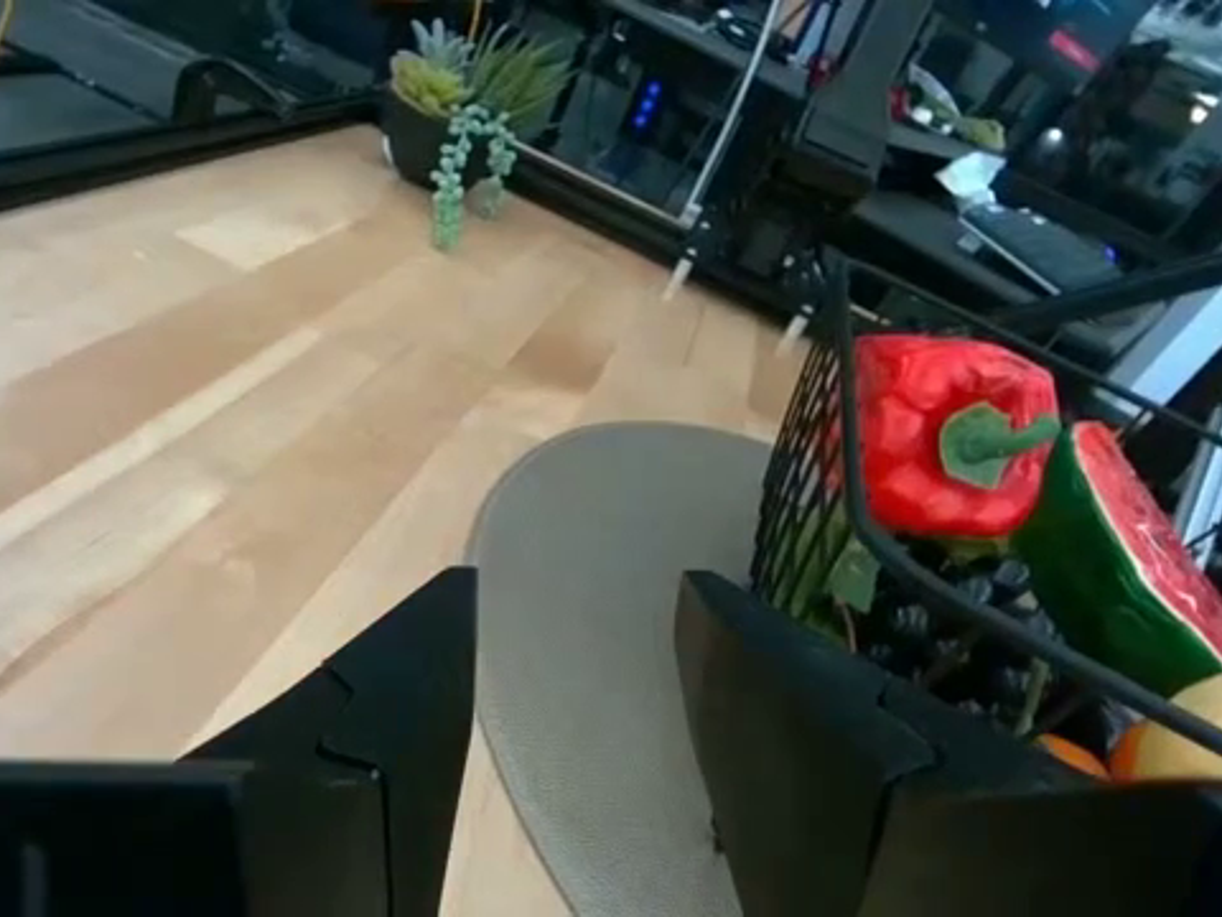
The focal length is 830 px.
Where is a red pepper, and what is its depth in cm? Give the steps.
Pixel: (961, 406)
Edge pixels: (957, 340), (957, 536)
Span in pixels = 536 − 340 = 196 px
Actual span ≈ 6.7 cm
Distance = focal length × actual span / span in pixels = 830 × 6.7 / 196 = 28.4 cm
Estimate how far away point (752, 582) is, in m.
0.387
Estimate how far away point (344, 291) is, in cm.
47.4
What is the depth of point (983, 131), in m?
1.323
